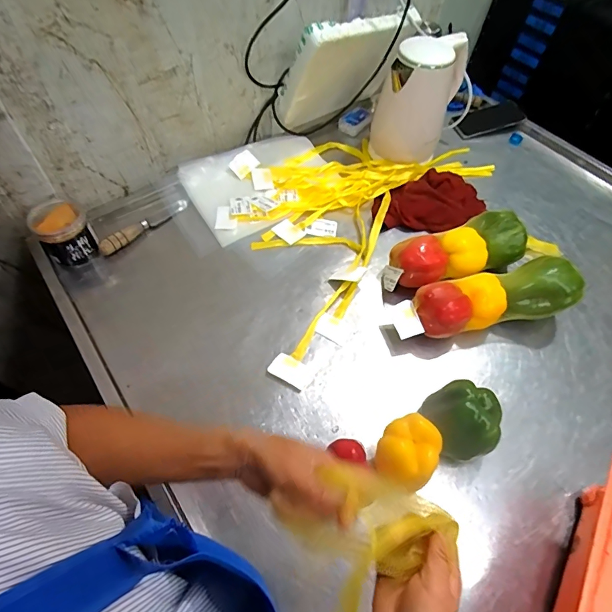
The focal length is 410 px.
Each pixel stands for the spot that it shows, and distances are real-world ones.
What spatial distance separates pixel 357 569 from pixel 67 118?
2.420 feet

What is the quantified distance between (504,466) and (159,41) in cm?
82.2

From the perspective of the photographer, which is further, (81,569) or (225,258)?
(225,258)

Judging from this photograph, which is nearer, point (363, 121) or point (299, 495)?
point (299, 495)

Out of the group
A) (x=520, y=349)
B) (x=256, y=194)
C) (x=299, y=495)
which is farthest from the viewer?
(x=256, y=194)

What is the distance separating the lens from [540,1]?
936mm

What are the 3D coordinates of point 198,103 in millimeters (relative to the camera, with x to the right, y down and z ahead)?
(-206, -387, 772)

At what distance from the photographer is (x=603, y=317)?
0.70m

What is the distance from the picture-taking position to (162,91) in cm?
71.2

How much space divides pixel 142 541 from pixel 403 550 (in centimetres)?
21.2

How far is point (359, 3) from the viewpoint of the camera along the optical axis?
30.11 inches

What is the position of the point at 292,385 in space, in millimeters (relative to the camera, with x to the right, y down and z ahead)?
(-21, 120, 610)

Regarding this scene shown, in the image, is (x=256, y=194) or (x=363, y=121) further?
(x=363, y=121)

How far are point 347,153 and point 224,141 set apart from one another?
0.899ft

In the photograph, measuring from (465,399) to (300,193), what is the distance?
0.50 m

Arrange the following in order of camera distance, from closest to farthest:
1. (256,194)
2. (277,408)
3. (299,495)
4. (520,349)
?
(299,495), (277,408), (520,349), (256,194)

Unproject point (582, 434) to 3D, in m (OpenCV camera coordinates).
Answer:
(0.404, 0.188, 0.592)

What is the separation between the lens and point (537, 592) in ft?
1.59

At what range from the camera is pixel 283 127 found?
3.005 ft

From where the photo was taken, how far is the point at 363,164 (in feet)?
2.88

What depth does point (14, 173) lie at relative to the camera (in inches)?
25.86

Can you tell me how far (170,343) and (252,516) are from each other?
0.29m

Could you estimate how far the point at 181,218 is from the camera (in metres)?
0.78
